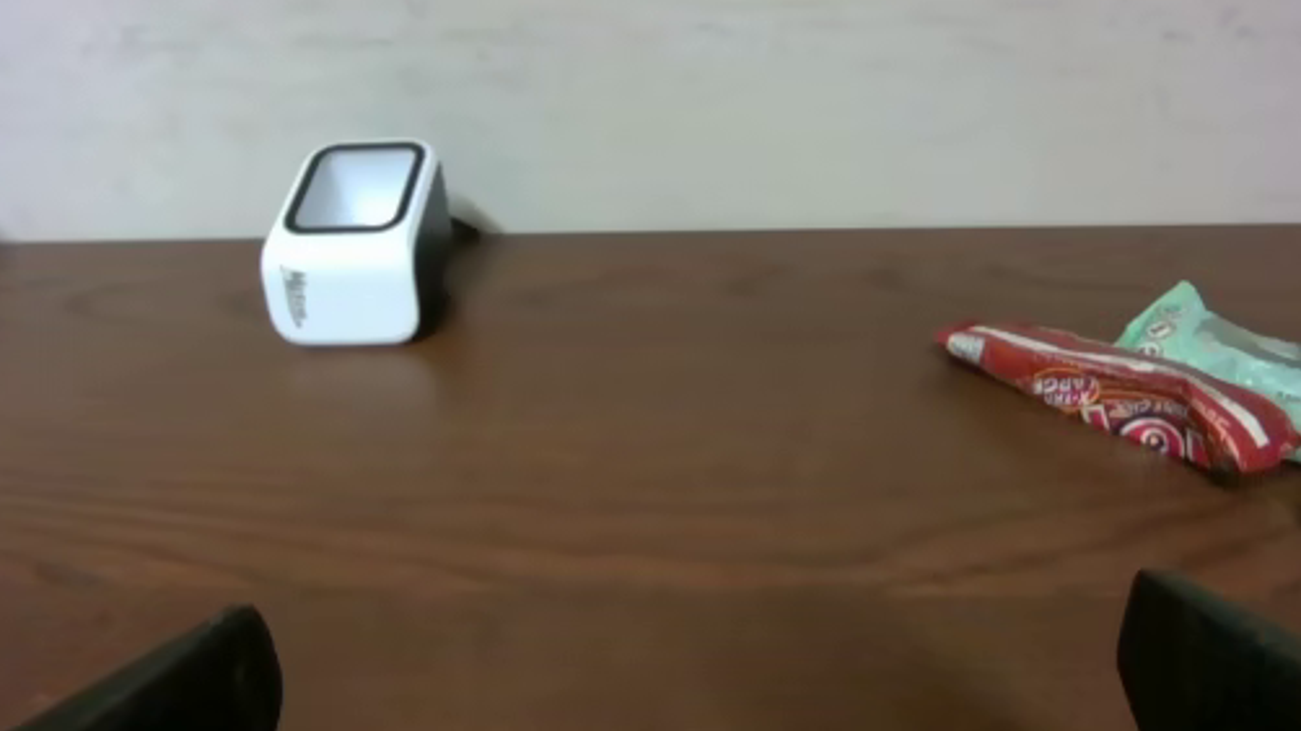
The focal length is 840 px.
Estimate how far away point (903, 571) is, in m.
0.33
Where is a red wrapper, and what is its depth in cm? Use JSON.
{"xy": [1141, 397], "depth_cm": 37.3}
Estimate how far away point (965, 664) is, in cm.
28.7
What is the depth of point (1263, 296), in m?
0.50
